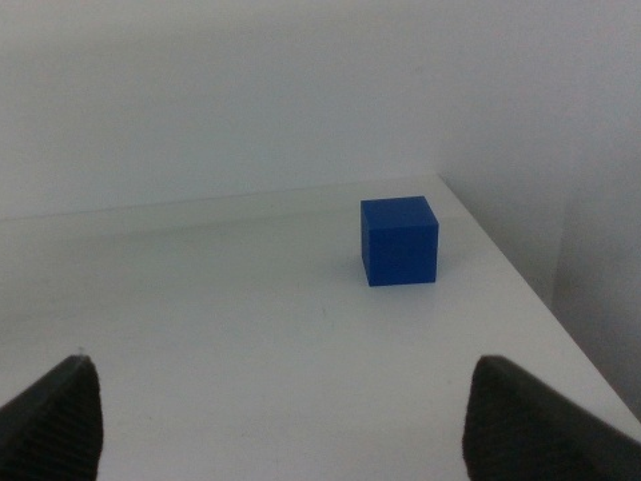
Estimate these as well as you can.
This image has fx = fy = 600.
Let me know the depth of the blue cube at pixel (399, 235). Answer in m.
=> From the lens, the blue cube at pixel (399, 235) is about 0.441 metres away.
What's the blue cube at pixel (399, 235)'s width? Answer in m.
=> The estimated width of the blue cube at pixel (399, 235) is 0.054 metres.
